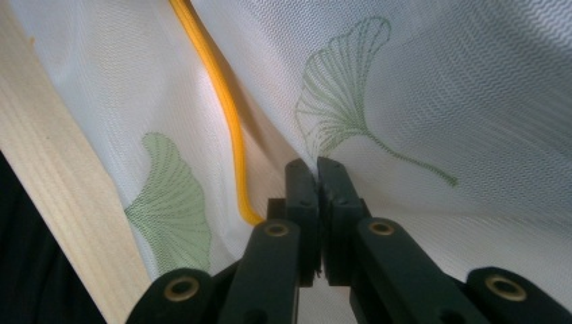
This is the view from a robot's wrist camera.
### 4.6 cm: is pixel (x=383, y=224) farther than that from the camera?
yes

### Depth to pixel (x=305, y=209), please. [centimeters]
7.7 cm

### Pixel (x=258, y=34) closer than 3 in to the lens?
no

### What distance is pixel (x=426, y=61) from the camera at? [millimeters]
85 mm

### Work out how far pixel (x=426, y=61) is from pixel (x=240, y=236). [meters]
0.095 m

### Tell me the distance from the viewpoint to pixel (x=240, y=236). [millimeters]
126 mm

